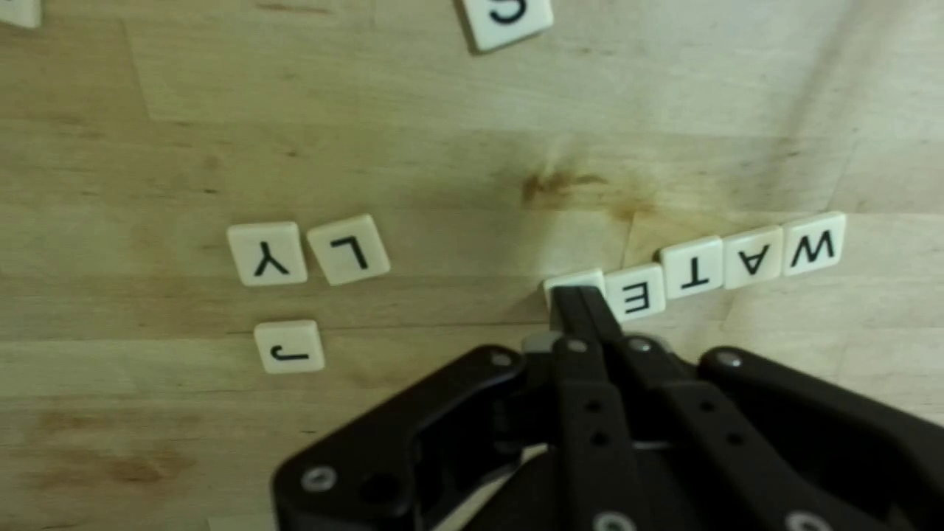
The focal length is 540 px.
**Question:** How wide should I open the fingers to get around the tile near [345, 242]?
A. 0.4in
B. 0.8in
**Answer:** B

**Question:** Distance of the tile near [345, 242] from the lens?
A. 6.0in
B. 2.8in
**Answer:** A

